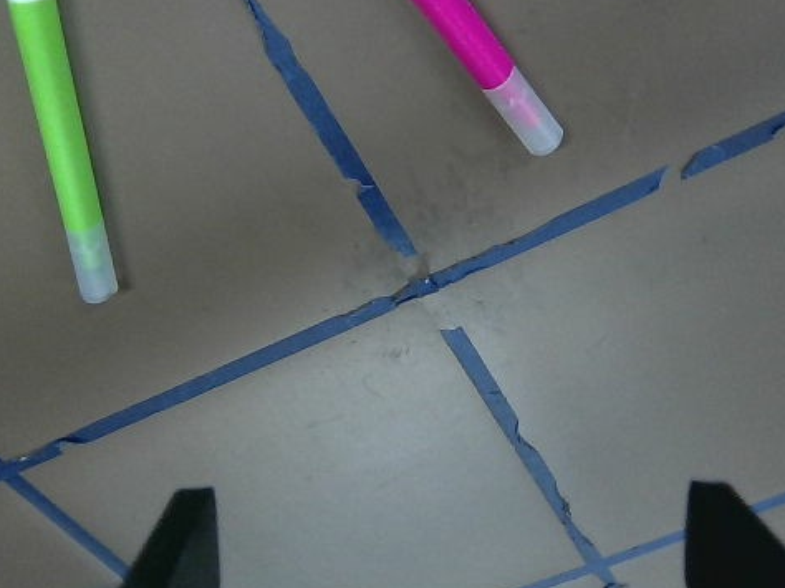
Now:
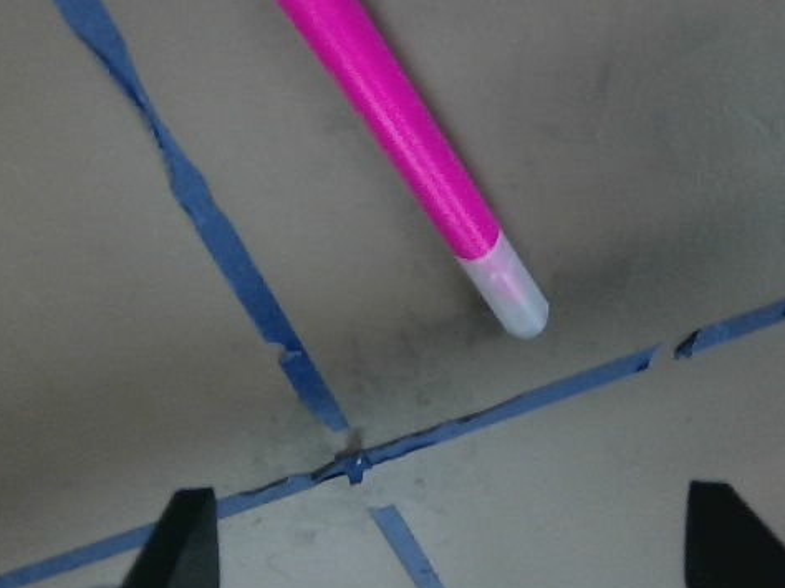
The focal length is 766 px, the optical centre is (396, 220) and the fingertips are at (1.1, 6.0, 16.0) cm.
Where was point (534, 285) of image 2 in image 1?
[547, 111]
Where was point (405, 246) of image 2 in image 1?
[443, 88]
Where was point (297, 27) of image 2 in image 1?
out of view
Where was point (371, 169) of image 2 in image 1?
[410, 24]
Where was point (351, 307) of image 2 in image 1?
[407, 143]
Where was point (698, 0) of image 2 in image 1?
out of view
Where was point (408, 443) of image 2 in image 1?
[465, 266]
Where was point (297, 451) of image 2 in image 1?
[378, 276]
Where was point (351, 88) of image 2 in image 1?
out of view
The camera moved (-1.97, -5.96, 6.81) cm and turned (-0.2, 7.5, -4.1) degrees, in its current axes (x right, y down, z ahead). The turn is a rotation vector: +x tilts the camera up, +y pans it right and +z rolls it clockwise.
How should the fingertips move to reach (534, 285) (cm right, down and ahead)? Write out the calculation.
In image 1: (547, 111)
Lens distortion: small
Corrected for the turn = (547, 111) rotated by (0.2, -7.5, 4.1) degrees = (452, 118)
Parallax in y = 118 − 285 = -167 px
Pixels from centre = 118 − 220 = -102 px
Depth = (focal length × move down − pixels from centre × move ahead) / parallax = (766 × (-5.96) − (-102) × 6.81) / (-167) = (-4565.36 − (-694.62)) / (-167) = -3870.74 / (-167) = 23.2 cm
Right of the camera = (x − centre x) × depth / focal length = (534 − 396) × 23.2 / 766 = 4.2 cm
Down from the camera = (y − centre y) × depth / focal length = (285 − 220) × 23.2 / 766 = 2.0 cm
Offset = (right, down, depth) − fingertips = (4.2, 2.0, 23.2) − (1.1, 6.0, 16.0) = (3.1, -4.0, 7.2) cm
Between the fingers? no
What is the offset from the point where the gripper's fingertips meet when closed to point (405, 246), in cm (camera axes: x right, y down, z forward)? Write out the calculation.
In image 1: (443, 88)
Lens distortion: small
Corrected for the turn = (443, 88) rotated by (0.2, -7.5, 4.1) degrees = (352, 85)
Parallax in y = 85 − 246 = -161 px
Pixels from centre = 85 − 220 = -135 px
Depth = (focal length × move down − pixels from centre × move ahead) / parallax = (766 × (-5.96) − (-135) × 6.81) / (-161) = (-4565.36 − (-919.35)) / (-161) = -3646.01 / (-161) = 22.6 cm
Right of the camera = (x − centre x) × depth / focal length = (405 − 396) × 22.6 / 766 = 0.3 cm
Down from the camera = (y − centre y) × depth / focal length = (246 − 220) × 22.6 / 766 = 0.8 cm
Offset = (right, down, depth) − fingertips = (0.3, 0.8, 22.6) − (1.1, 6.0, 16.0) = (-0.8, -5.2, 6.6) cm
Between the fingers? no
